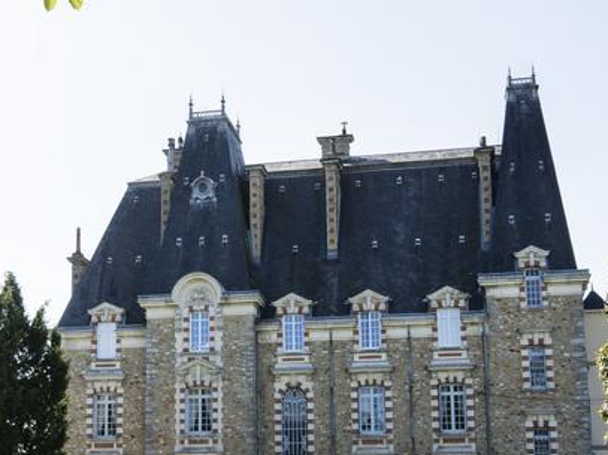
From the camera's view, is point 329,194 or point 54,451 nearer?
point 54,451

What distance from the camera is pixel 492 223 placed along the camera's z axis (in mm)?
42305

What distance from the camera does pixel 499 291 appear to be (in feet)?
132

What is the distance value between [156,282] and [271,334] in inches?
216

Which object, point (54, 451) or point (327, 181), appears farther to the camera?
point (327, 181)

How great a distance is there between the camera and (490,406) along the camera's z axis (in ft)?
129

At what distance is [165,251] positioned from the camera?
43002 mm

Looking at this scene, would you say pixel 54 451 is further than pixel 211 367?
No

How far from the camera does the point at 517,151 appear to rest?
43.3m

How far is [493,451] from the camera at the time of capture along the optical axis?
3901 centimetres

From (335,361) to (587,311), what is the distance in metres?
12.8

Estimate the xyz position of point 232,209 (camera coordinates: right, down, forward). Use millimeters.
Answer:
(-3133, -750, 43322)

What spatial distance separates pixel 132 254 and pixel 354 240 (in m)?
9.92

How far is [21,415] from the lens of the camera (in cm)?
2998

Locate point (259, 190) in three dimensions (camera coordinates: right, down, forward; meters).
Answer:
(-2.04, -1.62, 44.65)

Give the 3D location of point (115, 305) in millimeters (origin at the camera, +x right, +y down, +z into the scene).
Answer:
(-8131, 3347, 42486)

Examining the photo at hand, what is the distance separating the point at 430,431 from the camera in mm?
39553

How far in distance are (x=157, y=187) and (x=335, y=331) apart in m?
11.5

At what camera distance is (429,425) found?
39629mm

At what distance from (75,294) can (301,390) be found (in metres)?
11.4

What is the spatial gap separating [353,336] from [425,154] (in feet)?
32.7
